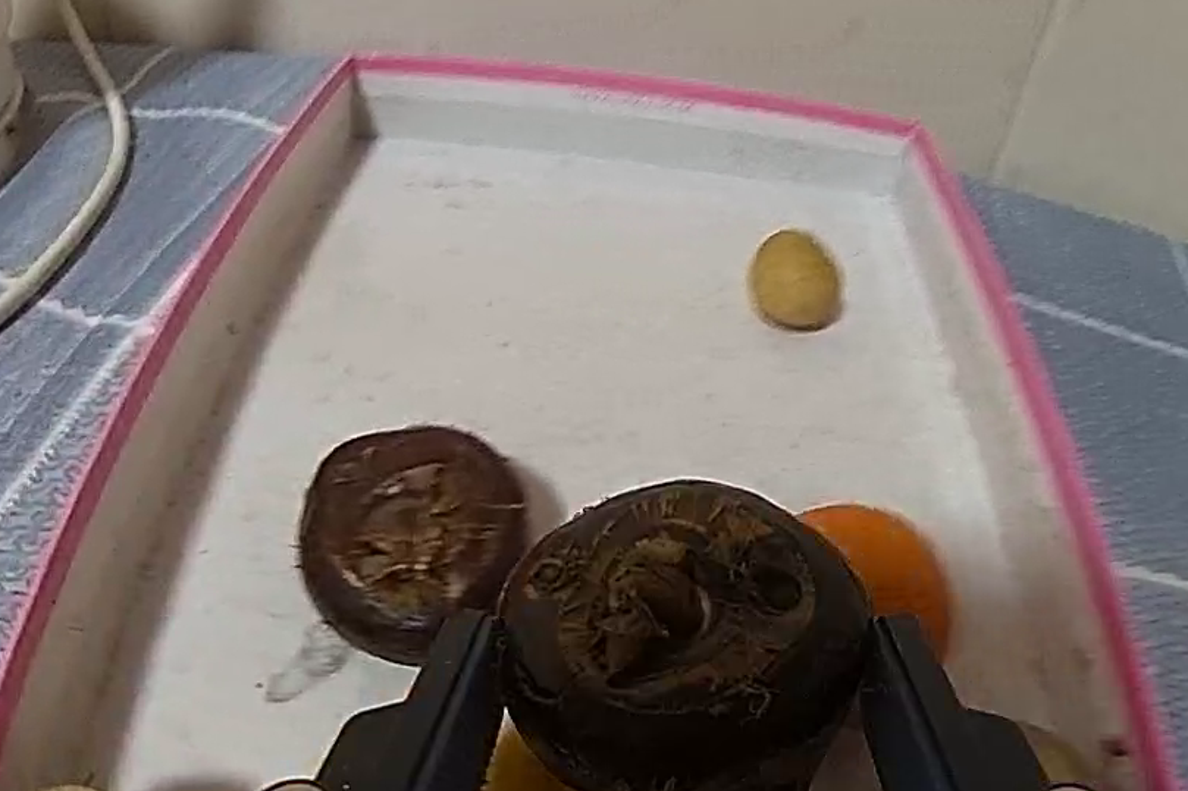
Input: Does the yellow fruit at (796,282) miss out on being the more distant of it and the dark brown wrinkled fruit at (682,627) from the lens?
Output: no
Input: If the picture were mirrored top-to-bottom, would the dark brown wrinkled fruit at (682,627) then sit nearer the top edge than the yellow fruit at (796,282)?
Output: yes
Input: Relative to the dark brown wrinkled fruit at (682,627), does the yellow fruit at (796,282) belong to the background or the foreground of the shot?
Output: the background
